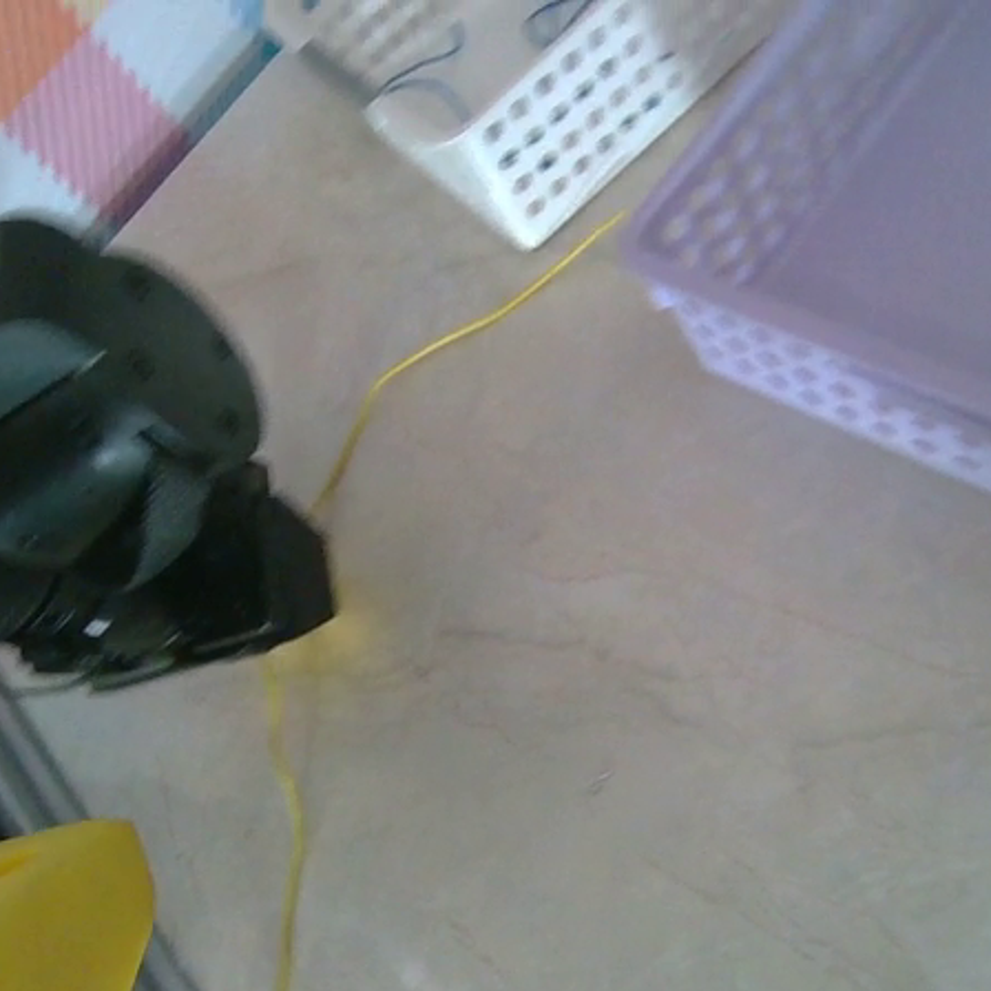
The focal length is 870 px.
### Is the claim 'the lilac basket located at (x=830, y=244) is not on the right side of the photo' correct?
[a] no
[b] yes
[a] no

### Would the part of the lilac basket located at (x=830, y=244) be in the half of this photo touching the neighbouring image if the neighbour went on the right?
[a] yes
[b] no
[a] yes

